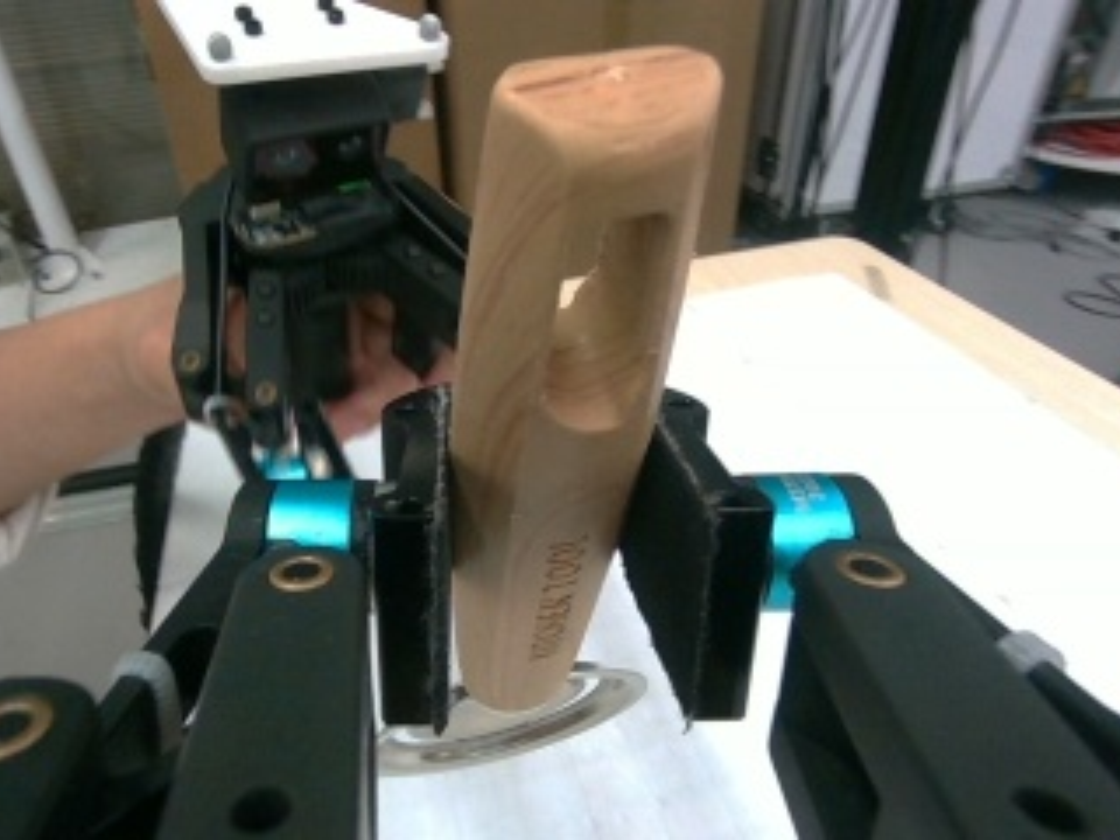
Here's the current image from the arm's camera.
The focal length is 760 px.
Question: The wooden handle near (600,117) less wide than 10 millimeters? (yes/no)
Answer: no

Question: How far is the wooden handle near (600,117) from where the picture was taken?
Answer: approximately 2.6 inches

